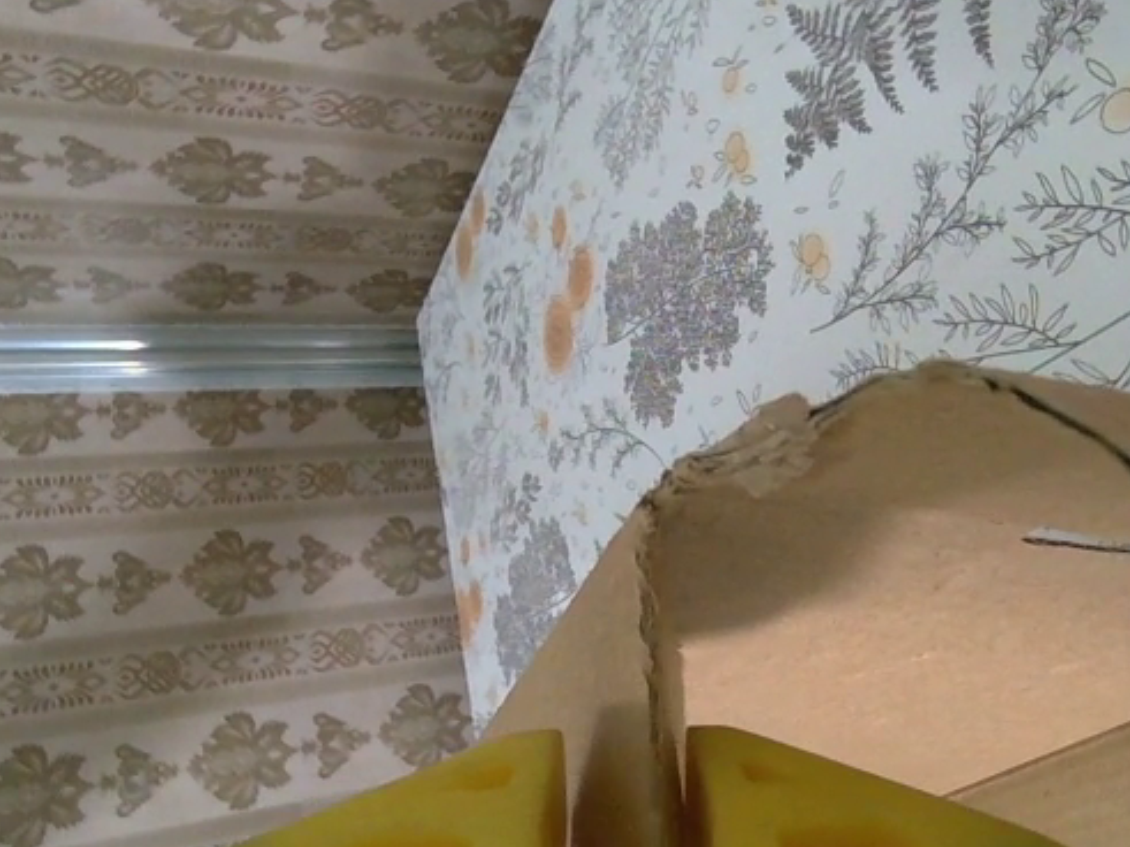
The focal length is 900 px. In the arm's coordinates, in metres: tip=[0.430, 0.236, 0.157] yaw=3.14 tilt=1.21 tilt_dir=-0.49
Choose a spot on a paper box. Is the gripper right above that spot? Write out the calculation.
Paper box: pixel (953, 578)
Going straight down, the gripper lands at: (625, 772)
Error right in the picture ~ -0.019 m (measured parallel to the ground, though from here the point appears right of the landing spot)
Error up in the picture ~ 0.012 m
Picture right, in the arm's axes = (cos(yaw), sin(yaw)) = (cos(3.14), sin(3.14)) = (-1.000, 0.002)
Picture up, in the arm's axes = (-sin(yaw), cos(yaw)) = (-0.002, -1.000)
Move = error right * picture right + error up * picture up = -0.019 * (-1.000, 0.002) + 0.012 * (-0.002, -1.000) = (0.019, -0.012) m
New position = tip + move = (0.430, 0.236) + (0.019, -0.012) = (0.449, 0.224) m
Length of the move = sqrt(0.019**2 + (-0.012)**2) = 0.022 m
Lined up (within 0.02 m)? 0.022 >= 0.02, so no
